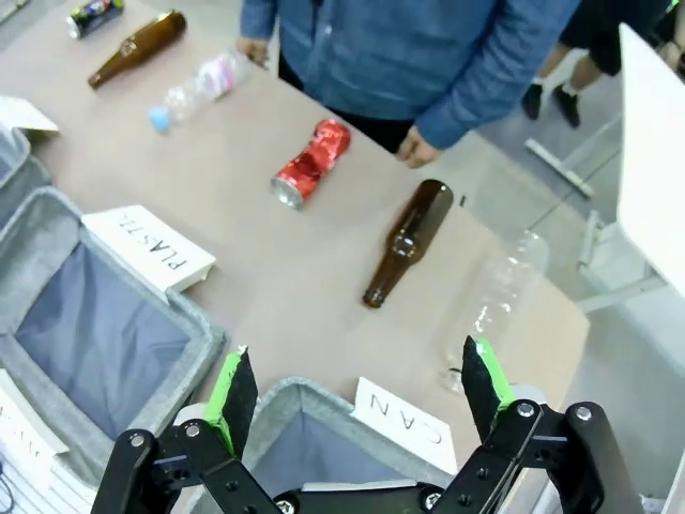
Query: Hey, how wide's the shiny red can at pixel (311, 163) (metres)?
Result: 0.043 metres
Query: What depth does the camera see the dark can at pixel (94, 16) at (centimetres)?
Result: 50.6 centimetres
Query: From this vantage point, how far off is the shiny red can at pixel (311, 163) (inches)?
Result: 19.0 inches
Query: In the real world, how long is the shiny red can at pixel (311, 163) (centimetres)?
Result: 13.2 centimetres
